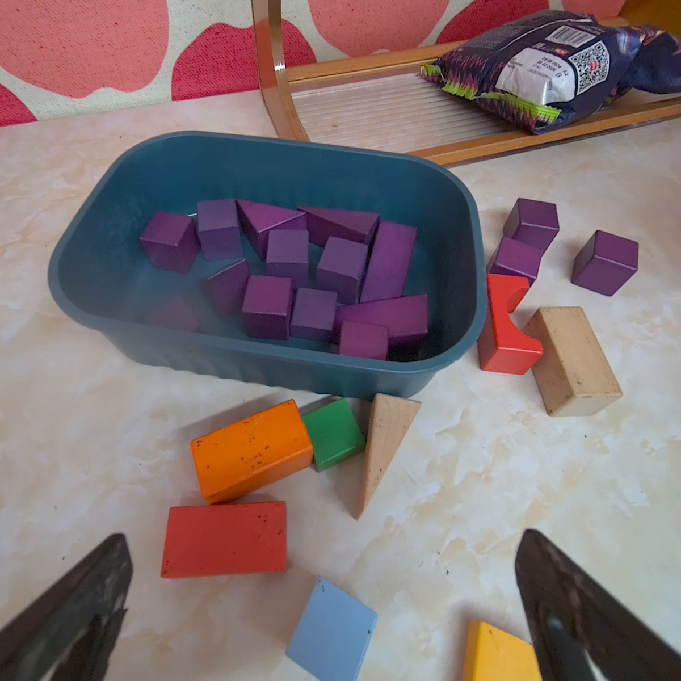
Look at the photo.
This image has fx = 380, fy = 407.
To line up with the purple brick at (606, 261), the gripper must shift right.
I need to move sideways to line up with the dark teal storage bin at (179, 168), and the move is 10 cm to the left.
Relative to where the jaws point in the wrist view, the dark teal storage bin at (179, 168) is 6 cm up.
Moving straight along its axis, the tool tip reaches the level of the purple brick at (606, 261) after 20 cm.
